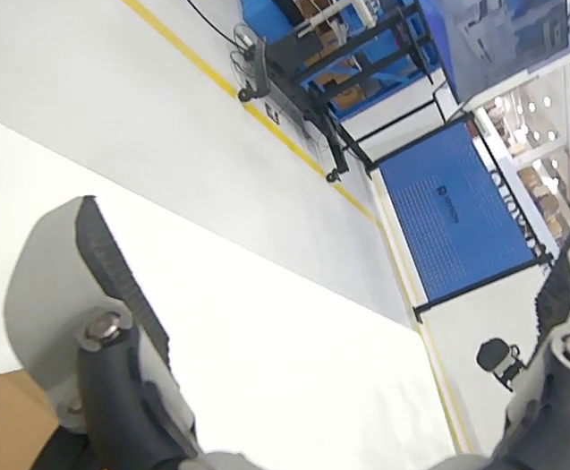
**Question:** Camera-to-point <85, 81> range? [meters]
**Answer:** 1.35 m

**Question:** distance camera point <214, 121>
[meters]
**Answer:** 1.95 m

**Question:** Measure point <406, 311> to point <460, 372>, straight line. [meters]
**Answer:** 0.63 m

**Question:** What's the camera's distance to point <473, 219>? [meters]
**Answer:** 3.52 m

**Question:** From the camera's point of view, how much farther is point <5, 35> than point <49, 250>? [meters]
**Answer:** 1.06 m

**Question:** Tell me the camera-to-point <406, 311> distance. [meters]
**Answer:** 3.42 m

